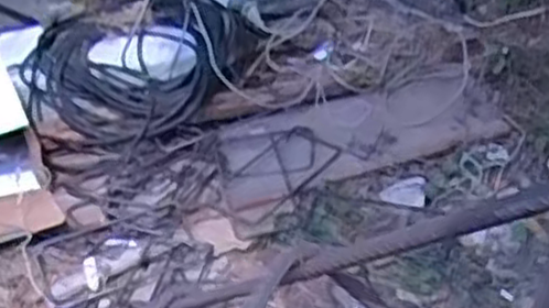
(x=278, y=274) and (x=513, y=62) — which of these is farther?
(x=513, y=62)

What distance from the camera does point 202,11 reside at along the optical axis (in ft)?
4.390

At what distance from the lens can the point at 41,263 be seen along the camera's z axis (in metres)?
1.091

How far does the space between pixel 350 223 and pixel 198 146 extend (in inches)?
10.50

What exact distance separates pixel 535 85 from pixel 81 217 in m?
0.663

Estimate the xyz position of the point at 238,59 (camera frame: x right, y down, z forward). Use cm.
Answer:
(-5.3, -14.2, 132.5)

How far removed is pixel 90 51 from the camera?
1.343 metres

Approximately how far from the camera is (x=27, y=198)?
45.57 inches

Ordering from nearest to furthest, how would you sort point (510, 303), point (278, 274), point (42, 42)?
point (510, 303), point (278, 274), point (42, 42)

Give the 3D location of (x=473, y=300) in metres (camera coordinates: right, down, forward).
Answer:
(0.233, 0.172, 0.996)

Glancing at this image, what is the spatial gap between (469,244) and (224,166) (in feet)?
1.182

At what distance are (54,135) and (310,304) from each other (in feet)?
1.587

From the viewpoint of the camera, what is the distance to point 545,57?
1282mm

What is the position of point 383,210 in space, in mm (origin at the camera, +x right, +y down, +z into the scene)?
(143, 75, 1131)

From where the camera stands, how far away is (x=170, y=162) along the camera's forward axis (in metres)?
1.234

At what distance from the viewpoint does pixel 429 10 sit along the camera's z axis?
1.467 metres

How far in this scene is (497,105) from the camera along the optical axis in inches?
48.56

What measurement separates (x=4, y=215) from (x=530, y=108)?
0.727 meters

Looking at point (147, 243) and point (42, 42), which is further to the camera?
point (42, 42)

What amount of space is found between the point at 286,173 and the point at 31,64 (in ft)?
1.407

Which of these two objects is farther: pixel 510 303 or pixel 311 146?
pixel 311 146

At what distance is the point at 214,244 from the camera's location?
1104mm

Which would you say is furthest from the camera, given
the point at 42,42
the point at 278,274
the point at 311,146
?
the point at 42,42
